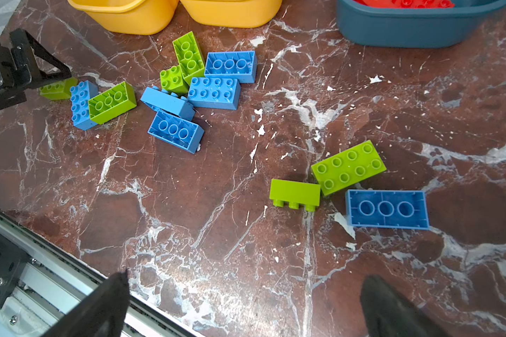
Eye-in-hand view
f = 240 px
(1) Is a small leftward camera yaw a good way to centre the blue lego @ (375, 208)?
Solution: no
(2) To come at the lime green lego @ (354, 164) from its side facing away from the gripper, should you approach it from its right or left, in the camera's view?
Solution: right
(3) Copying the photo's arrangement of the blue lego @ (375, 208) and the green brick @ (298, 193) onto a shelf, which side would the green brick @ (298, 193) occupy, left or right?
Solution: left
